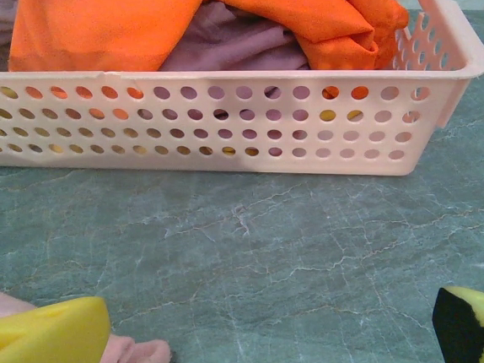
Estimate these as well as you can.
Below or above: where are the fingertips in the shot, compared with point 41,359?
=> The fingertips appear above point 41,359 in the shot.
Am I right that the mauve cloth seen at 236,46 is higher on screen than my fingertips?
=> Yes.
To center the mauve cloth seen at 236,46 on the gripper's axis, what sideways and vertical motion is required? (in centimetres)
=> The gripper should go 2.1 cm to the left and 5.8 cm up.
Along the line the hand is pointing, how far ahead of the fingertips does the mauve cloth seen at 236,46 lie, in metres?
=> The mauve cloth seen at 236,46: 0.147 m.
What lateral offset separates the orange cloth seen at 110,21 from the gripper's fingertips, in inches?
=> About 3.4 in to the left.
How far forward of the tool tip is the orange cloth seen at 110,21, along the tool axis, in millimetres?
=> 126 mm along the approach axis.
